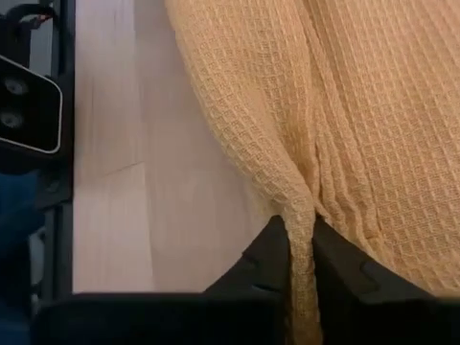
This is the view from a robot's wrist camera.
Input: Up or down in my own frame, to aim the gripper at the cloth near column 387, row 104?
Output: up
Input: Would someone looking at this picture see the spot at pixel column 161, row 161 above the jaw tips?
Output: yes
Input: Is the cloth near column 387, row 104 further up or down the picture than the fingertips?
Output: up
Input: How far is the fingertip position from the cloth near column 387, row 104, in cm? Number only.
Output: 5.1
